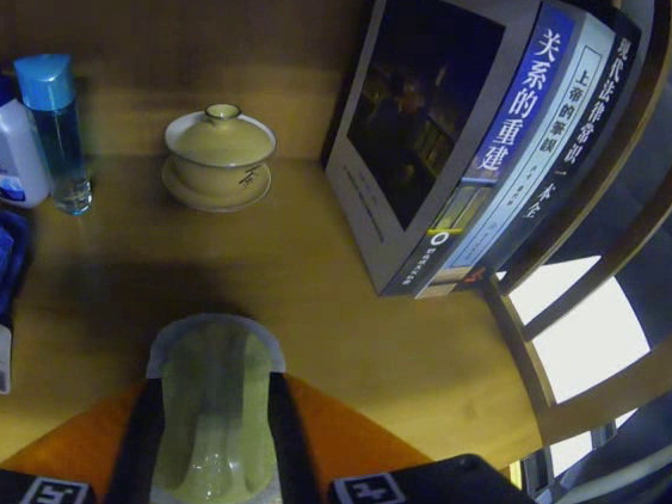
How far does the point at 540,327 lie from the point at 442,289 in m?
0.092

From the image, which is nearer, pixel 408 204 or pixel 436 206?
pixel 436 206

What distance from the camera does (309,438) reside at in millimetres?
100

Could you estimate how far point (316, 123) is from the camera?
370mm

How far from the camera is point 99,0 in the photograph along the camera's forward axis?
0.650ft

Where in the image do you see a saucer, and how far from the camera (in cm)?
(204, 203), 29.5 cm

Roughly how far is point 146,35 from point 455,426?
16.08 inches

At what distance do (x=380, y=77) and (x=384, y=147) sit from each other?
0.065 m

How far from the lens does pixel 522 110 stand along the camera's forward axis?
179 mm

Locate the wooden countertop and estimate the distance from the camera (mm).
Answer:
[386, 336], 276 mm

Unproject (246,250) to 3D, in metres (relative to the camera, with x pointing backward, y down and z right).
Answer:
(-0.295, -0.001, -0.068)

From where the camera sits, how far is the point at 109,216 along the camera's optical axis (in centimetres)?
27.4

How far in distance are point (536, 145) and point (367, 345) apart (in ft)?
0.599

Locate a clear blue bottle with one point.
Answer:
(59, 133)

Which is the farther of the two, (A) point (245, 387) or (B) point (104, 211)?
(B) point (104, 211)

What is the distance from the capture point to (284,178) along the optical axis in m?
0.372

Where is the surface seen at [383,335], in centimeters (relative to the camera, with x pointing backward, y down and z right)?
(-27.6, 6.7, 3.7)

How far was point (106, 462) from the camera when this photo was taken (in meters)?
0.072

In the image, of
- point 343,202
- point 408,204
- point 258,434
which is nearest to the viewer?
point 258,434

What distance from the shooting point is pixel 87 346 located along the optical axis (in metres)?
0.198
